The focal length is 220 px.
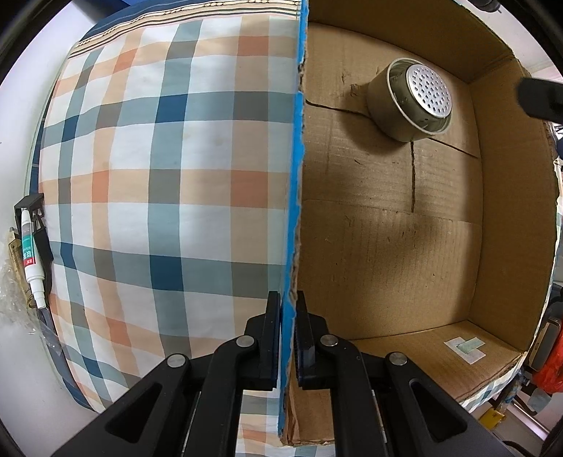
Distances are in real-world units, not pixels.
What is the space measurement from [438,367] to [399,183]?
16.9 cm

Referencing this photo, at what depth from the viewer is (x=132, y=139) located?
0.162 metres

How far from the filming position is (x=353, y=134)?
17.7cm

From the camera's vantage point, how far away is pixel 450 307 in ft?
0.626

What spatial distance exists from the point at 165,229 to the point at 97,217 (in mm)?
83

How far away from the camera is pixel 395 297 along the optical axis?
184 millimetres

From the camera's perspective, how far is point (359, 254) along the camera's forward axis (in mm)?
180

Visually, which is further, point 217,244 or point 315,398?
point 217,244

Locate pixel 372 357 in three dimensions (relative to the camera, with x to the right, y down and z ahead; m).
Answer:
(0.034, 0.048, 0.069)

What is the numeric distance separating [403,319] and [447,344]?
5.9 cm

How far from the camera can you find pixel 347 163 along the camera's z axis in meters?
0.178

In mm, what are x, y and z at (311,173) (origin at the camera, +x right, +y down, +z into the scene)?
(24, -45, 175)

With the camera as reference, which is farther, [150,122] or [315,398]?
[150,122]

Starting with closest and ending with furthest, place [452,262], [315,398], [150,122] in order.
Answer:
[315,398]
[150,122]
[452,262]

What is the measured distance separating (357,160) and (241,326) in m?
0.178

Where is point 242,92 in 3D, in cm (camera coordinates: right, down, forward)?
(-3.4, -12.1, 17.0)

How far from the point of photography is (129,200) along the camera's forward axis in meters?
0.166

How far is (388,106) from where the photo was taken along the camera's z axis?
14.1 centimetres

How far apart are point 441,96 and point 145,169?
25.6 cm

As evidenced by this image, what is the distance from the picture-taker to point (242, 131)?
0.566 ft

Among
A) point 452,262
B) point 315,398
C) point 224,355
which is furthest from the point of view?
point 452,262

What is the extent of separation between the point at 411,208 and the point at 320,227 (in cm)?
9.4
